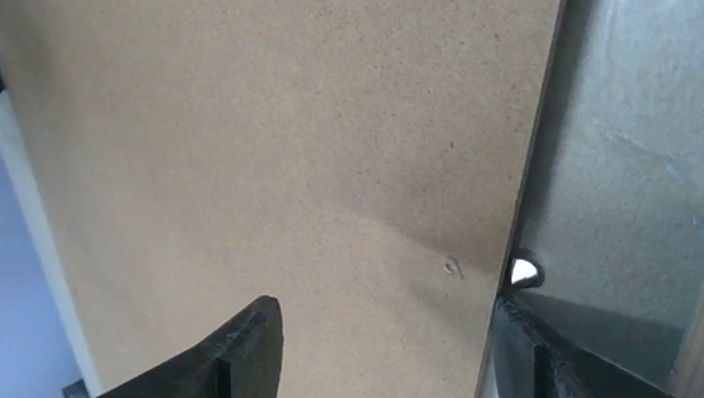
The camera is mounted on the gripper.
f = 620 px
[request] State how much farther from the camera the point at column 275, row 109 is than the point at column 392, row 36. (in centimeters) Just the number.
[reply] 4.3
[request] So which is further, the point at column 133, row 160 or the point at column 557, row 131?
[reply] point at column 133, row 160
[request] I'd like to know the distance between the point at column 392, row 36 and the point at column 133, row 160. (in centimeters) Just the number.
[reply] 16.9
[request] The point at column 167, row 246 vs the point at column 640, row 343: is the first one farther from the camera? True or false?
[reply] True.
